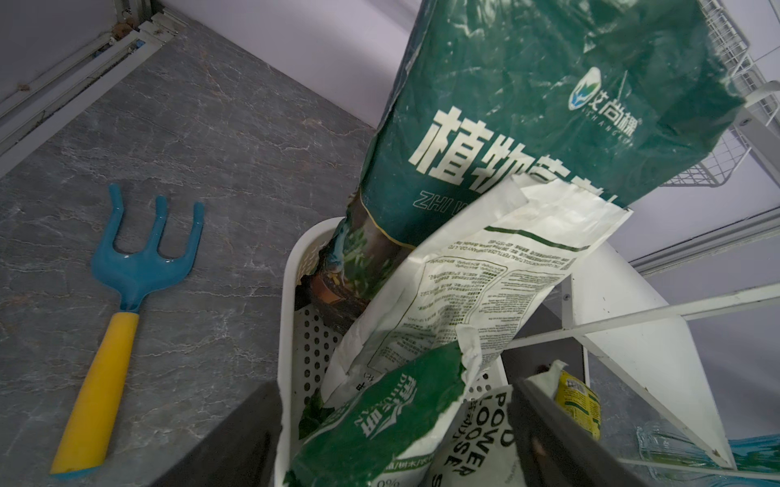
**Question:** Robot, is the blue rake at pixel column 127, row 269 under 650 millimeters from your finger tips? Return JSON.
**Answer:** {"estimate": true}

